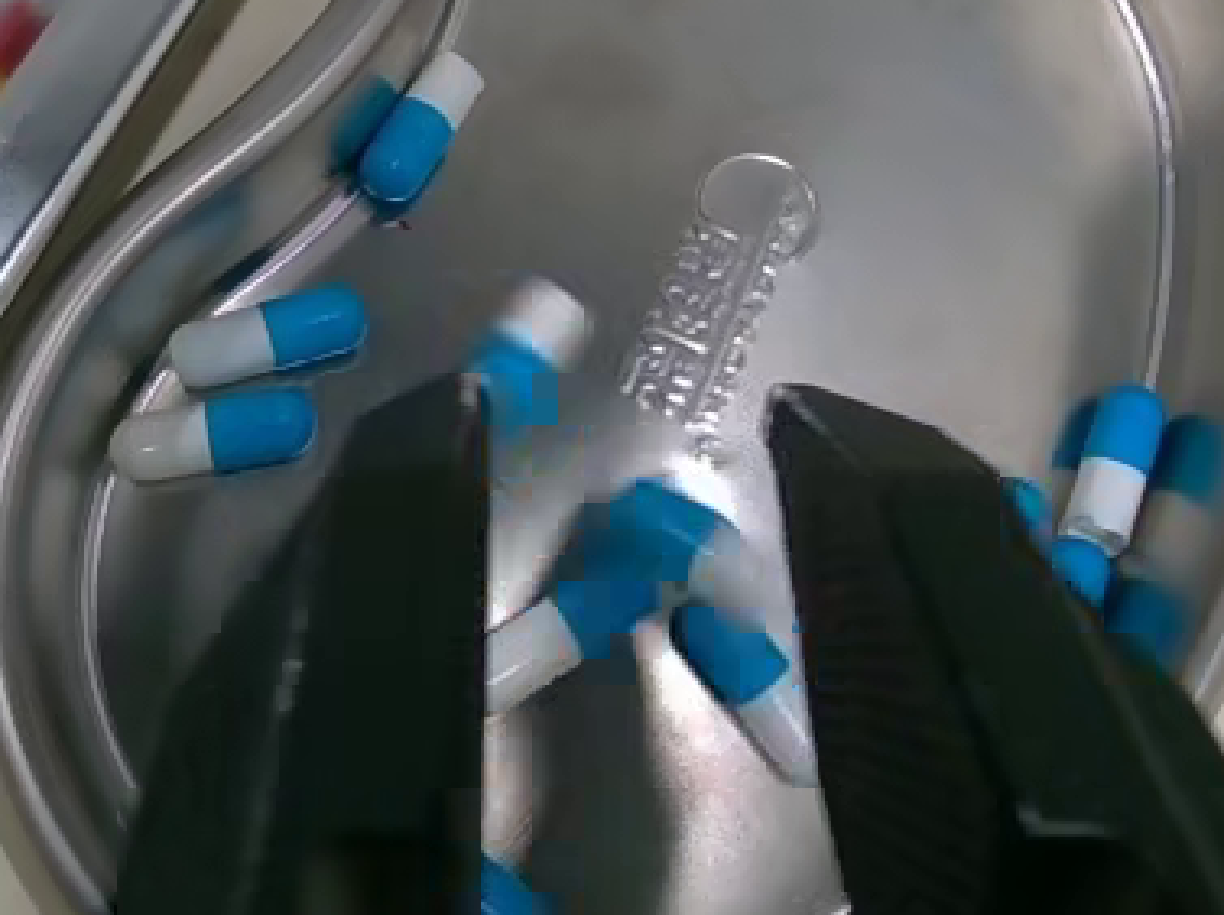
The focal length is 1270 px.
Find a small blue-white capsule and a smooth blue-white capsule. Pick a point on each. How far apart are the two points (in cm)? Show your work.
Small blue-white capsule: at (413, 141), depth ≈ 14.3 cm
Smooth blue-white capsule: at (1128, 420), depth ≈ 14.7 cm
Gap in the image plane ≈ 8.9 cm
Depth gap = 14.7 - 14.3 = 0.4 cm
Total distance = √(gap in the image plane² + depth gap²) = √(8.9² + 0.4²) = 8.9 cm
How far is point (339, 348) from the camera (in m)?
0.14
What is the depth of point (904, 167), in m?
0.17
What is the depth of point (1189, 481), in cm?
14.2
